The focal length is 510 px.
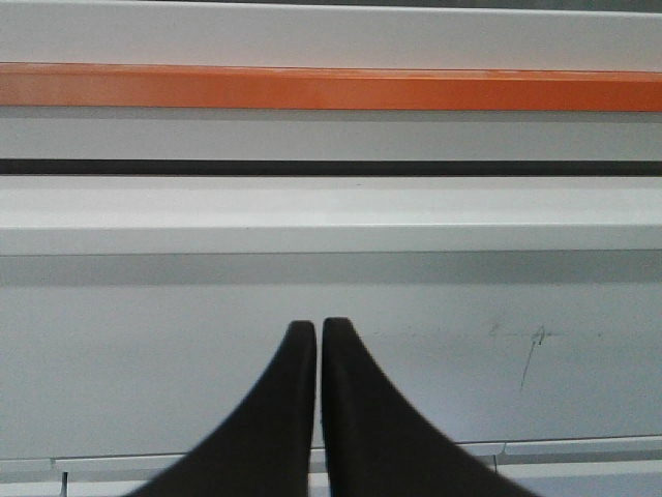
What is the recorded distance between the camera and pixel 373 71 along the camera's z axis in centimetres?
32.3

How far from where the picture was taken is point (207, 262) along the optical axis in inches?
12.72

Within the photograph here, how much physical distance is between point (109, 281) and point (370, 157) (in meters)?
0.189

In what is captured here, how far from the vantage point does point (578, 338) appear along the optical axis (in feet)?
1.230

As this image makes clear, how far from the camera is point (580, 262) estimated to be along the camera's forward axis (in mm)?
345

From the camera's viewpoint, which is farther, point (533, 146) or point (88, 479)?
point (88, 479)

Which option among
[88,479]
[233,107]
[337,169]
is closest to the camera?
[233,107]

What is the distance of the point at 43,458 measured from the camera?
402mm

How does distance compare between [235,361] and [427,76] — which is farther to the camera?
[235,361]

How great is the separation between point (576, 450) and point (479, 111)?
0.301 metres

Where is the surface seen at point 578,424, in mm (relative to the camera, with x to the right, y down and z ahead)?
(214, 160, 416)

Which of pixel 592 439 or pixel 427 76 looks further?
pixel 592 439

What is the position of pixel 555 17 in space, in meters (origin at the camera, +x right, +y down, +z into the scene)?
(0.150, -0.130, 0.320)

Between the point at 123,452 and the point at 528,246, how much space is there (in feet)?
1.096

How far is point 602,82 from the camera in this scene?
0.322 metres

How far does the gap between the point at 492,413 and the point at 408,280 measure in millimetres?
149

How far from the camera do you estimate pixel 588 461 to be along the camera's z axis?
1.435 feet

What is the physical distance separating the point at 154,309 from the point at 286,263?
9.2 cm

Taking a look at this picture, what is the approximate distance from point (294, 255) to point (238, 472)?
0.867 feet

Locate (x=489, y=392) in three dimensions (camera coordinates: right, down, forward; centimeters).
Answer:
(13.4, 12.7, 39.3)

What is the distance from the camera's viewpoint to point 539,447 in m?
0.426

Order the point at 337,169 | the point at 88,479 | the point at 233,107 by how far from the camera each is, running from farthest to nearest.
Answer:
1. the point at 88,479
2. the point at 337,169
3. the point at 233,107

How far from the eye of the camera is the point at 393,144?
0.348m
